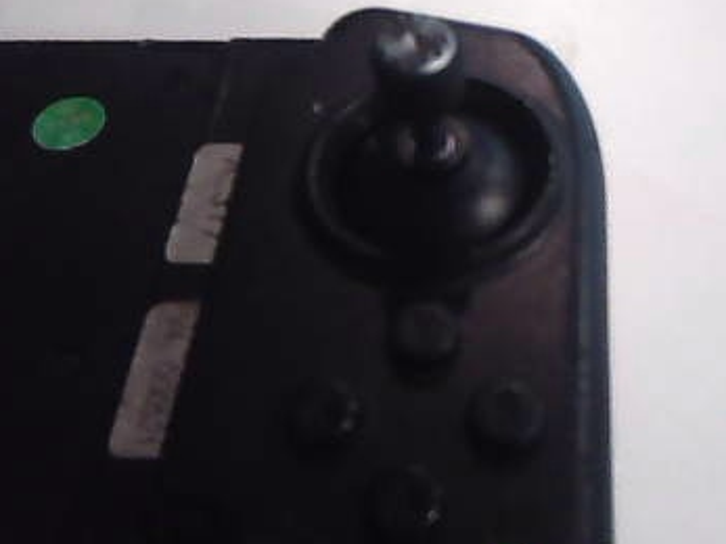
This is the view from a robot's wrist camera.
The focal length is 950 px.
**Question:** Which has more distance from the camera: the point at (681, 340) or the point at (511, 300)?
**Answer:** The point at (681, 340).

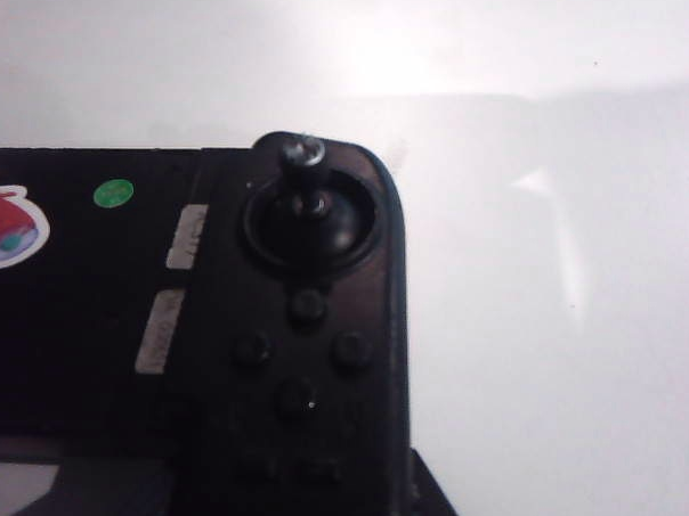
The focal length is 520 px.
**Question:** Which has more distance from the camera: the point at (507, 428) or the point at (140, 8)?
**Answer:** The point at (140, 8).

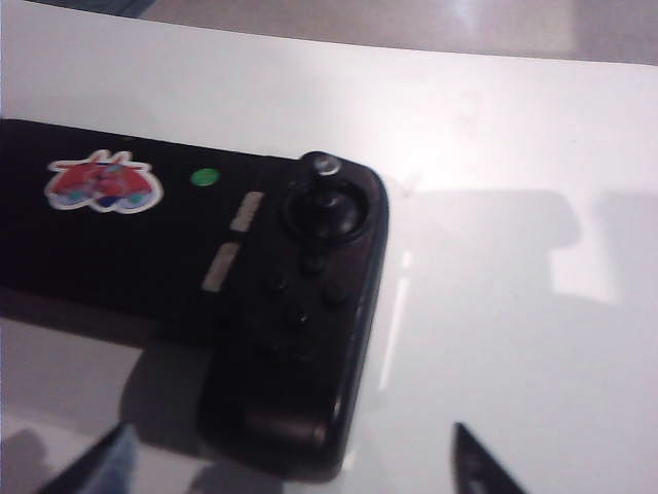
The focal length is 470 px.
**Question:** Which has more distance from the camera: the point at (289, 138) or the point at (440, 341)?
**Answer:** The point at (289, 138).

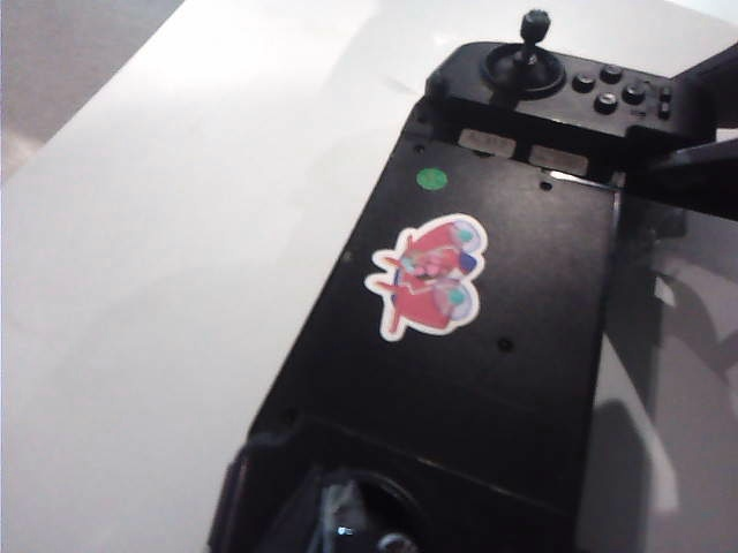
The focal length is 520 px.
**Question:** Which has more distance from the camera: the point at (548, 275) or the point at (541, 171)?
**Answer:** The point at (541, 171).

